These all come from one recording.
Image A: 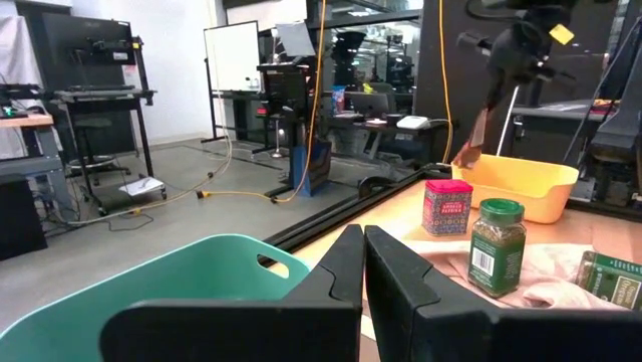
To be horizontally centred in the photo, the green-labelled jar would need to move left.
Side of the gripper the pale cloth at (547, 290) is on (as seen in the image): right
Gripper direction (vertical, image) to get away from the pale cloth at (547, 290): up.
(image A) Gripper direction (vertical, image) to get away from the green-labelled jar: up.
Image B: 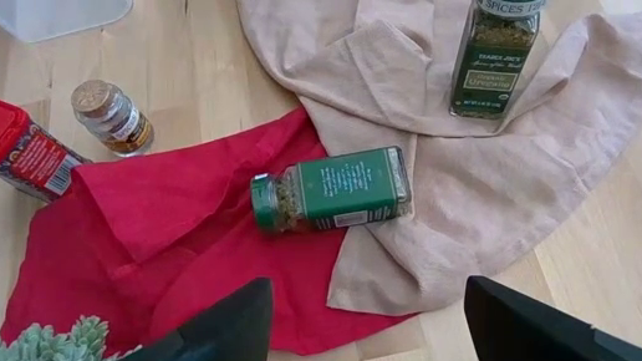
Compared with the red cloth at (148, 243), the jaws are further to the right in the image.
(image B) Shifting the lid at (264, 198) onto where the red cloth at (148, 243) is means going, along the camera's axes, 0.082 m left, 0.031 m down and 0.001 m forward.
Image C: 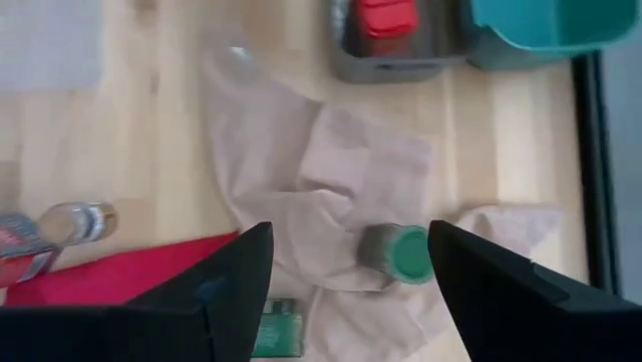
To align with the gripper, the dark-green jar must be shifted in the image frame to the left.
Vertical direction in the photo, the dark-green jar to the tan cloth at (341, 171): up.
